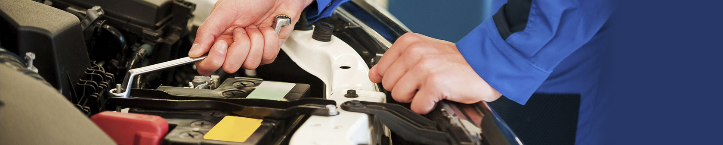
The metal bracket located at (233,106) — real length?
7.8 inches.

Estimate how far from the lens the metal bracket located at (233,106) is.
18.5 inches.

